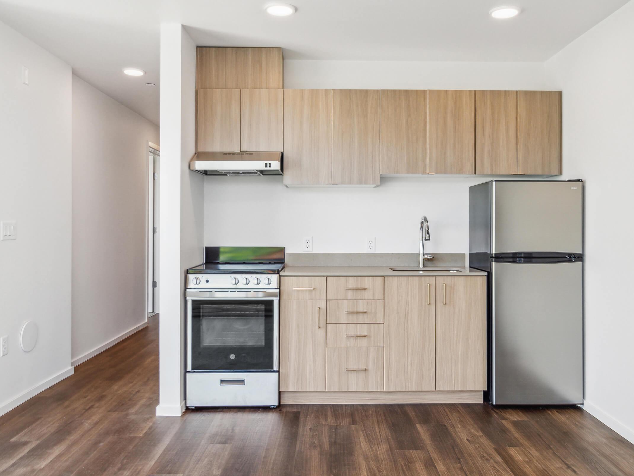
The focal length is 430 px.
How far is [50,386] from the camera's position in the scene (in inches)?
129

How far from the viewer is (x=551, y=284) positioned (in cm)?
281

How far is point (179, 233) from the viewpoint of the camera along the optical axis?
2814 millimetres

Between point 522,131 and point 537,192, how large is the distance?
57 centimetres

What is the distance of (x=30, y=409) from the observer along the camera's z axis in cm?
287

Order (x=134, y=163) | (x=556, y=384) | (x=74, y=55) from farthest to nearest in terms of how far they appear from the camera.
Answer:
(x=134, y=163), (x=74, y=55), (x=556, y=384)

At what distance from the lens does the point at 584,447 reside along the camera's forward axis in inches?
90.8

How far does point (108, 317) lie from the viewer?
4329 millimetres

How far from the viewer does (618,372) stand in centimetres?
250

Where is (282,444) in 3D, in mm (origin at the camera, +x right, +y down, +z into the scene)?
(-188, 1151, 2393)

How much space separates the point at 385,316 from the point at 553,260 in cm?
118

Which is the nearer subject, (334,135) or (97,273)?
(334,135)

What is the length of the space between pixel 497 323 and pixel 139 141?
427 centimetres

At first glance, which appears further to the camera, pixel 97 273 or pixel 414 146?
pixel 97 273

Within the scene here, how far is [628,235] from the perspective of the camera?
2404mm

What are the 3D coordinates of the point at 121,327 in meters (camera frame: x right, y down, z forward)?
(-2.06, 0.94, 4.59)

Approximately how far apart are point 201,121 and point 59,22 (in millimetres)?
1019

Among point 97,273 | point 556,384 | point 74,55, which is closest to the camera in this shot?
point 556,384

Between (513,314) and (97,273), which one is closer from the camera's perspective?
(513,314)

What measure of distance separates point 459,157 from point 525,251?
82cm

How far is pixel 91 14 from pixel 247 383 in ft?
8.25

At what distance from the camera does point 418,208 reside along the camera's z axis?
3.45 meters

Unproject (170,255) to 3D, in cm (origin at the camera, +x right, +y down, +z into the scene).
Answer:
(-95, 11, 281)
